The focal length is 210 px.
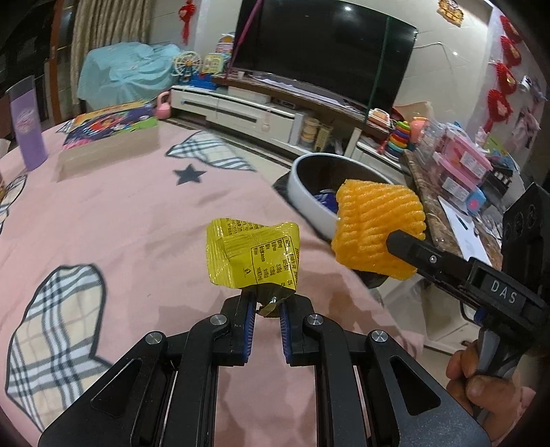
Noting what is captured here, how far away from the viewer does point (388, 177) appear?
105.1cm

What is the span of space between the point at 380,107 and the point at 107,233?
1.413 metres

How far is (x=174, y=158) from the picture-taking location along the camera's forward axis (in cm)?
29.0

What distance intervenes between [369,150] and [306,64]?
2.286 ft

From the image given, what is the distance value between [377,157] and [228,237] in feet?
3.924

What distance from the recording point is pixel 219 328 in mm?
73

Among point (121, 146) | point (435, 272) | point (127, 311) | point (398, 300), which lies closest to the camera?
point (435, 272)

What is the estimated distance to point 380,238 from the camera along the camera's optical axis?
0.434 ft

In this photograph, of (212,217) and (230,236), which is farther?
(212,217)

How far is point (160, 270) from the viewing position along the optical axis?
169 mm

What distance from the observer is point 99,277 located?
5.70 inches

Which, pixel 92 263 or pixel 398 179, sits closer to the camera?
pixel 92 263

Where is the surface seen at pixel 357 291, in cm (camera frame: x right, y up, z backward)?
(9.3, -6.5, -19.2)

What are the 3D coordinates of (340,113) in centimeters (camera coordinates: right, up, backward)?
(43.5, 64.7, -104.3)

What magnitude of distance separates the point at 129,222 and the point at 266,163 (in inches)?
46.13

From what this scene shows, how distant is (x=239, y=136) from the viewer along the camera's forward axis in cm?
143.7

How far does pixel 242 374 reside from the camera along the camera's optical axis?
4.93 inches

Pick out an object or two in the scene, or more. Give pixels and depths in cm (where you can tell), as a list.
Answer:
- TV cabinet [261,113]: 123.8 cm
- picture book [110,134]: 24.1 cm
- yellow snack wrapper [254,256]: 10.2 cm
- purple cup [28,124]
